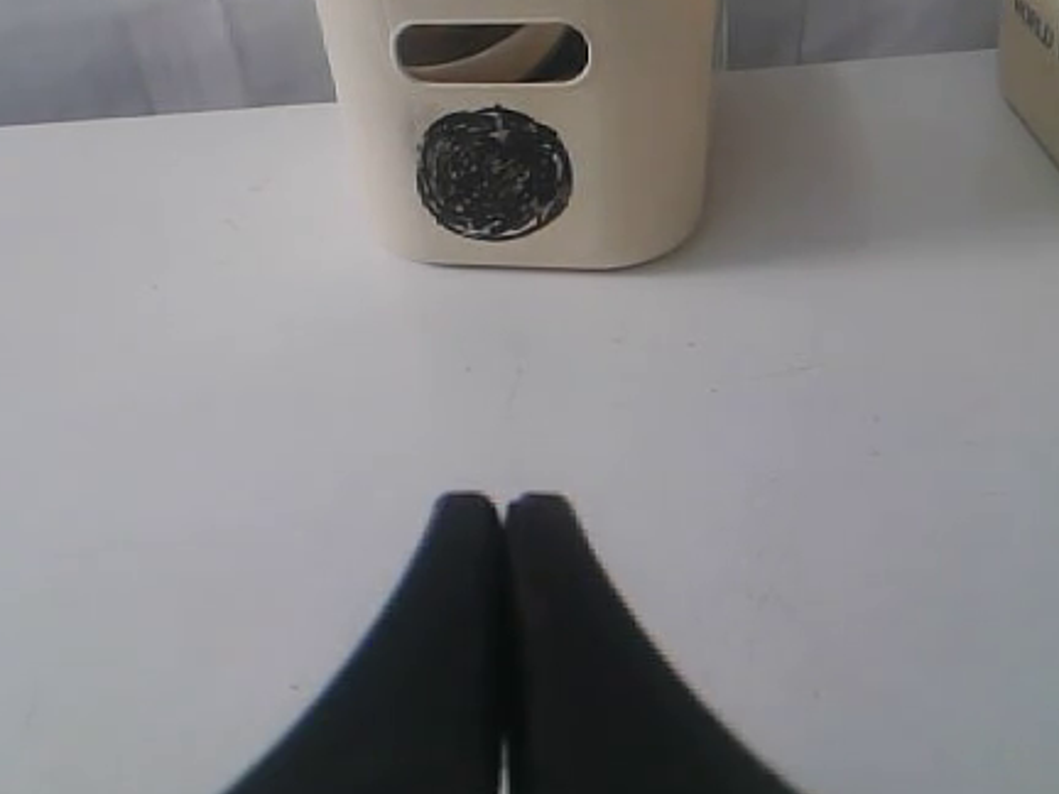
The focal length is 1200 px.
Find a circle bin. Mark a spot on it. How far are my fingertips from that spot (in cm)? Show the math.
Where the fingertips would meet: pixel (502, 581), depth ≈ 12.0 cm
Circle bin: pixel (574, 172), depth ≈ 49.3 cm
Ahead = object depth - fingertip depth = 49.3 - 12.0 = 37.3 cm
Right of the fingertips ≈ 3.5 cm
Down from the fingertips ≈ -6.8 cm
Straight-line distance = √(ahead² + right² + down²) = √(37.3² + 3.5² + (-6.8)²) = 38.1 cm
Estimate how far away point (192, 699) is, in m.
0.340
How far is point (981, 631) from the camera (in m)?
0.338
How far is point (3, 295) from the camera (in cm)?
55.9
